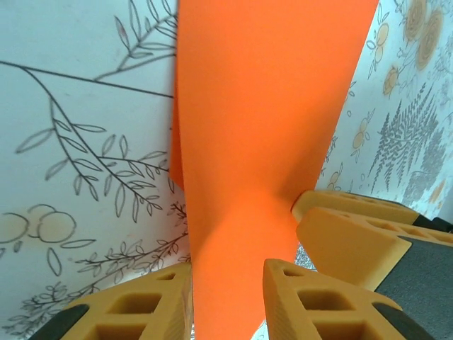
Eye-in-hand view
What left-right and up-down translation of the end effector aligns it with the orange paper at 266,66, leaving depth alone? Report lengths in centimetres. Answer in a sentence. Correction is 1.3 cm right and 6.2 cm up.
Compute the depth of the orange paper at 266,66 in camera coordinates. Report lengths in centimetres. Tell me briefly. 10.1 cm from the camera.
